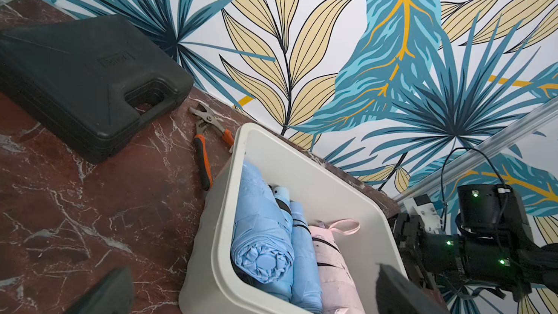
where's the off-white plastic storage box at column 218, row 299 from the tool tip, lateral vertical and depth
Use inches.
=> left 1 in, then down 5 in, then forward 3 in
